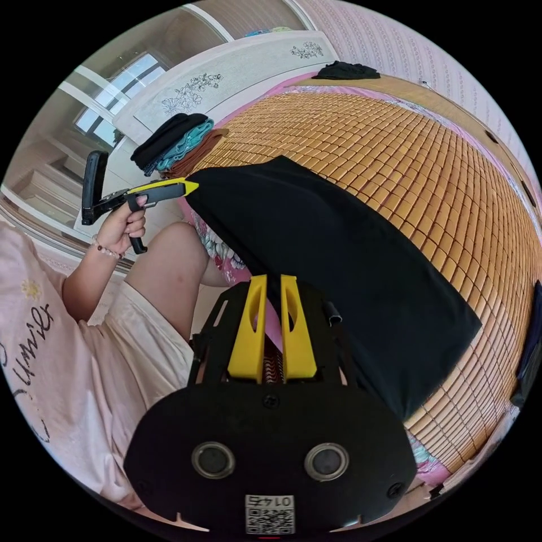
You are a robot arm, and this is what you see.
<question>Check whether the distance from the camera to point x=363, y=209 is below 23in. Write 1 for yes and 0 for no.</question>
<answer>1</answer>
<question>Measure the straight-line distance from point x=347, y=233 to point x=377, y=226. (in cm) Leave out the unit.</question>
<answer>5.9</answer>
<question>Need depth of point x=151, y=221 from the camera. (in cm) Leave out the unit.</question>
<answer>123.4</answer>
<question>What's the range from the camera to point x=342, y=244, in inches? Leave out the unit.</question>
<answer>9.9</answer>
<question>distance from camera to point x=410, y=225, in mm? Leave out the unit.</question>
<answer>222</answer>
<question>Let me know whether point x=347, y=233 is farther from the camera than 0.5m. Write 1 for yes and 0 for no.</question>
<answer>0</answer>
